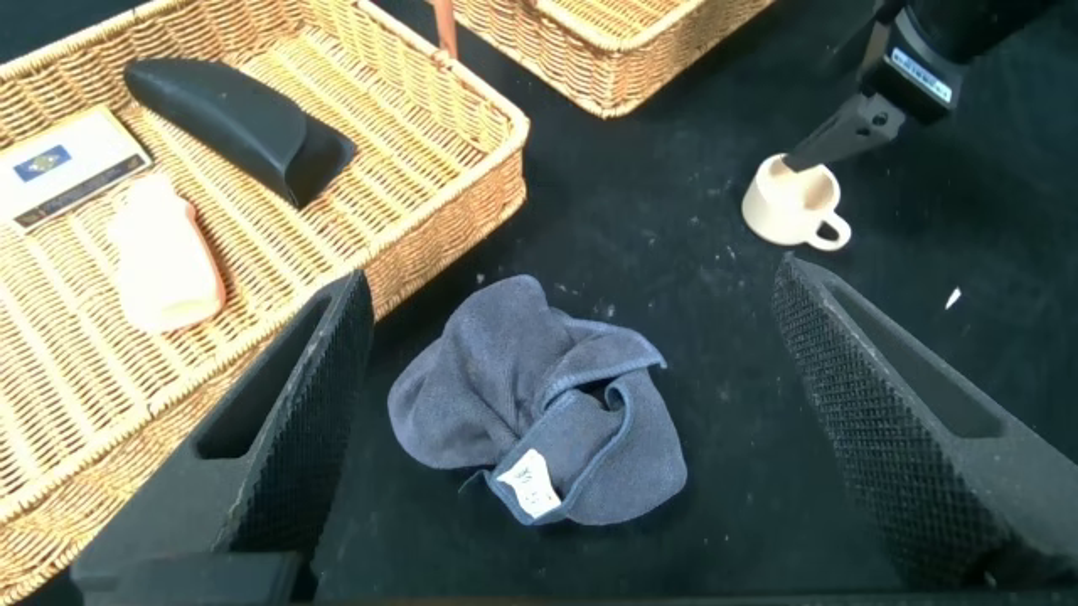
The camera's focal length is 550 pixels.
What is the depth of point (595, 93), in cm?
43.7
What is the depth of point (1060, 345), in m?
0.347
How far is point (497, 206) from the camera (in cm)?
38.1
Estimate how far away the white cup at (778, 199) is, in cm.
35.1
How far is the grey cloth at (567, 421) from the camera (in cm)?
28.4
